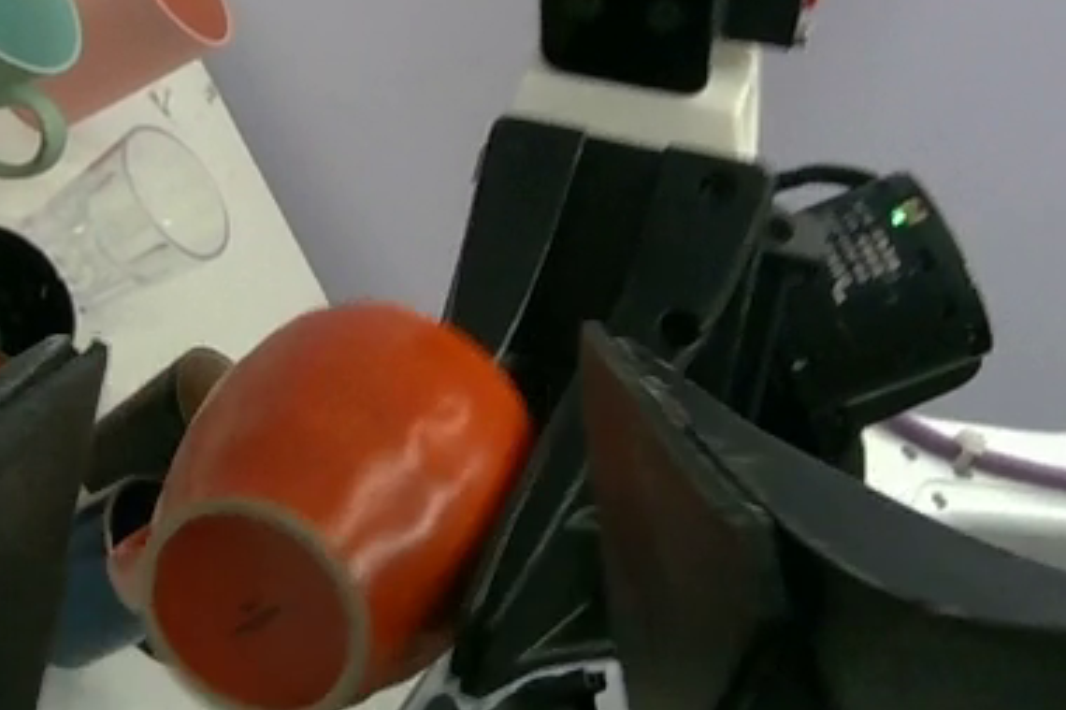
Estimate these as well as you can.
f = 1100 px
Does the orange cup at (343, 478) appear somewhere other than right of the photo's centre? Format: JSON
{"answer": "yes"}

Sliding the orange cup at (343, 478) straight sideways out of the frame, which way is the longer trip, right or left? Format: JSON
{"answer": "right"}

